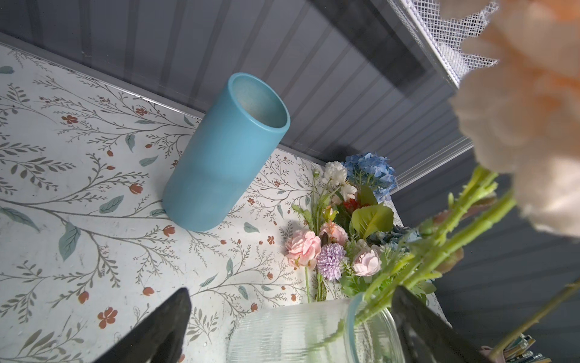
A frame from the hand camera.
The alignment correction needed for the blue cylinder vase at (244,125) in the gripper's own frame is 3.8cm left and 4.8cm up.
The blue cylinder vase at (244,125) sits 13.6cm from the gripper's fingertips.
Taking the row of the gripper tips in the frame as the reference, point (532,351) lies below it.
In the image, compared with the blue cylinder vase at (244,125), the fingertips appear lower.
